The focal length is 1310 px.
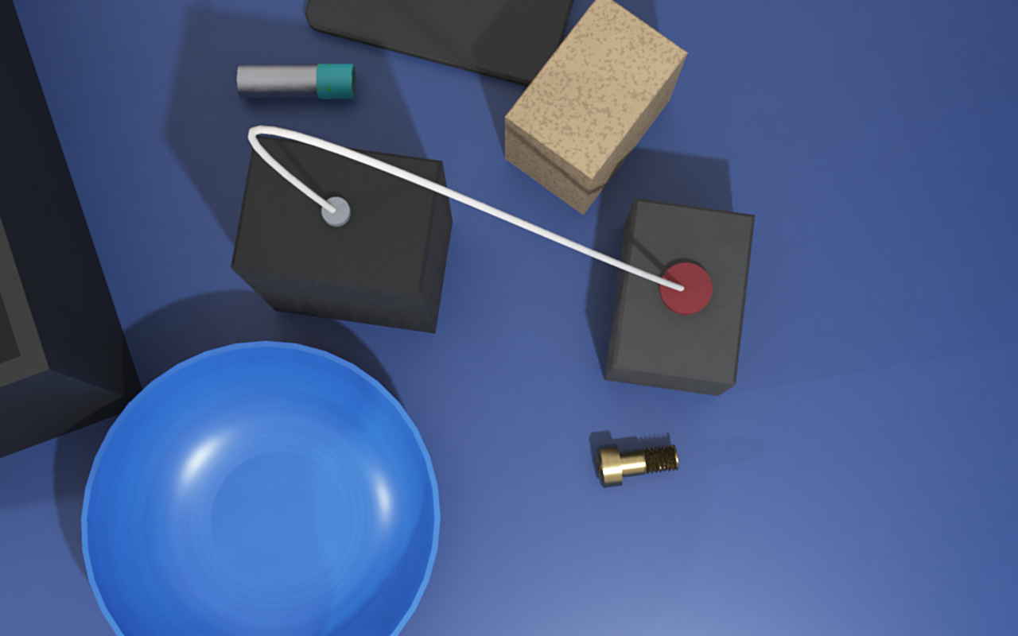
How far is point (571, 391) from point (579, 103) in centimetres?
17.3

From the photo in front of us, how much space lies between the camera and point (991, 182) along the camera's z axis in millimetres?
804

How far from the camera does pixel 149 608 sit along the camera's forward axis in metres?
0.733

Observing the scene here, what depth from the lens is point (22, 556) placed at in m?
0.766

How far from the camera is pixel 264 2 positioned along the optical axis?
0.822 metres

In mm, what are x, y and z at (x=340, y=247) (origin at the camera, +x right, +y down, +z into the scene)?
(-85, -35, 658)

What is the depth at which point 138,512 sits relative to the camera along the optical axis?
29.48 inches

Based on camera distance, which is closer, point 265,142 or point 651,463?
point 265,142

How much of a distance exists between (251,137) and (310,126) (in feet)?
0.862

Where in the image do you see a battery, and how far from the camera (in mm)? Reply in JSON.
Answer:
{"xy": [296, 81], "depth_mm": 792}

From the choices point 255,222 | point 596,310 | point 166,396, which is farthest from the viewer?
point 596,310

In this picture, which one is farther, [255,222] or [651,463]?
[651,463]

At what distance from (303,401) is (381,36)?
231 millimetres

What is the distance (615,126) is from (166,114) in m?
0.286

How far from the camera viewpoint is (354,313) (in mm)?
753

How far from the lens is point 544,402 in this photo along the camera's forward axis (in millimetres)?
782

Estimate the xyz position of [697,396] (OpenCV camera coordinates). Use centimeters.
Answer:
(11.2, 4.7, 78.3)

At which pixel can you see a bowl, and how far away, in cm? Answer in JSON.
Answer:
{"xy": [261, 501], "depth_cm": 76.8}

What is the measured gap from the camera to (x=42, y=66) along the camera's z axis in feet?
2.673
